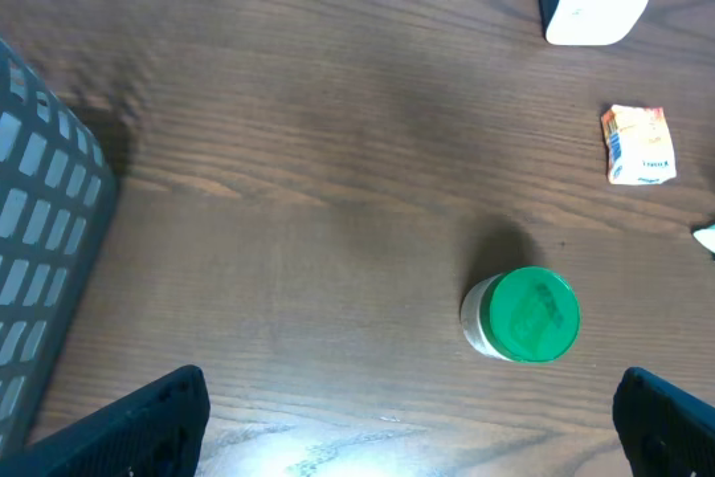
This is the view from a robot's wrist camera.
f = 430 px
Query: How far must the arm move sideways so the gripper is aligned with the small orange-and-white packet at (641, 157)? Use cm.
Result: From here, 21.4 cm right.
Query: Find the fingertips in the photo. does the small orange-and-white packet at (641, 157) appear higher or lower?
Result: In the photo, the small orange-and-white packet at (641, 157) appears higher than the fingertips.
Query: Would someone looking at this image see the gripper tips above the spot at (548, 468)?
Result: Yes.
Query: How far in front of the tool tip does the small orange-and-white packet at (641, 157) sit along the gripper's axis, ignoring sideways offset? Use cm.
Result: 31.6 cm or so.
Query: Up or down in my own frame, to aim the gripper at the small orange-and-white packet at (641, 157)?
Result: You'd move down.
